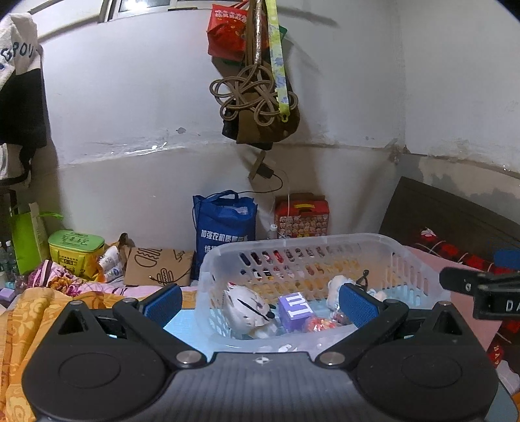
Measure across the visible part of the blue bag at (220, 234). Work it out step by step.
True size ≈ 23.2 cm
Edge pixels: (196, 234), (255, 234)
Size in pixels = 255 − 196 = 59 px
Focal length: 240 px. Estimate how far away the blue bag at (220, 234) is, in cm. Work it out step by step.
Depth = focal length × true size ÷ size in pixels = 240 × 23.2 ÷ 59 = 94.4 cm
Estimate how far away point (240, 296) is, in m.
0.28
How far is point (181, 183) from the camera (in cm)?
94.2
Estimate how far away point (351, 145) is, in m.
1.06
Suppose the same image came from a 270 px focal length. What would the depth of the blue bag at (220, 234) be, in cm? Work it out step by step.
Depth = focal length × true size ÷ size in pixels = 270 × 23.2 ÷ 59 = 106.2 cm
